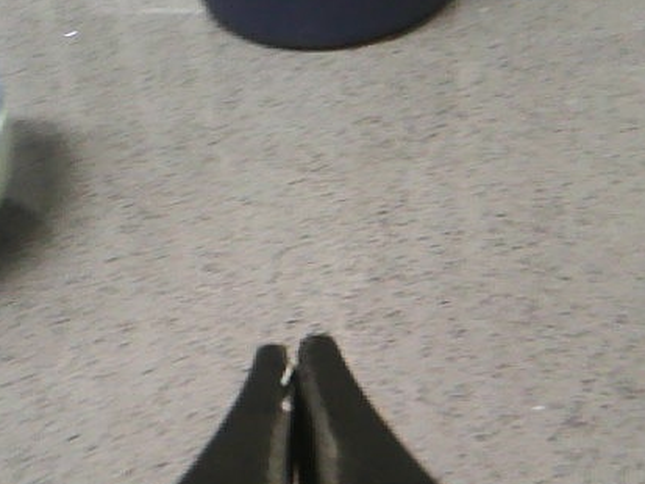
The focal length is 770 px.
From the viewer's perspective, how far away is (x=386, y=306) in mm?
296

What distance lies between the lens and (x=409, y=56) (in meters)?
0.408

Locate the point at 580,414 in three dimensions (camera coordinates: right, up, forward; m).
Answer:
(0.084, -0.056, 0.261)

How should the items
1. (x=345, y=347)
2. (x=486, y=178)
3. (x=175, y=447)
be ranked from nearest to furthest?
(x=175, y=447) → (x=345, y=347) → (x=486, y=178)

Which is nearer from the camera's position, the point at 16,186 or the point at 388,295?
the point at 388,295

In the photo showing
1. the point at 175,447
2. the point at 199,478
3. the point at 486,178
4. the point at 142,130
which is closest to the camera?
the point at 199,478

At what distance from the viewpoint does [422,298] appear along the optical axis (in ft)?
0.974

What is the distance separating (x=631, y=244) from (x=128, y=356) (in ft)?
0.653

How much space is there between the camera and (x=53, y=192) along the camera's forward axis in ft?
1.163

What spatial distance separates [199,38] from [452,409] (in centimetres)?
26.9

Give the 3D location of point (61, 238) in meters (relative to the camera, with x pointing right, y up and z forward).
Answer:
(-0.114, 0.002, 0.333)

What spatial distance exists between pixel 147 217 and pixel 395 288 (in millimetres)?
116

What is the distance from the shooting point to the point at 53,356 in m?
0.291

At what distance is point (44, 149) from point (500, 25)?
252 mm

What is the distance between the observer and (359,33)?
412mm

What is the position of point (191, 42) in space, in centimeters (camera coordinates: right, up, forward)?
(-7.6, 11.5, 43.4)

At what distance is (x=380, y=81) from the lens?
0.395 m

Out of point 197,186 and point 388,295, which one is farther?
point 197,186

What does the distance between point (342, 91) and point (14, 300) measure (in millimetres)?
187

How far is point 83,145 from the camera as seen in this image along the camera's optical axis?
377mm

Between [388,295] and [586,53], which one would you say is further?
[586,53]

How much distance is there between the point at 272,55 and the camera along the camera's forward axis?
0.419 m

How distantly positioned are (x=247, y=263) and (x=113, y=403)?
3.01 inches
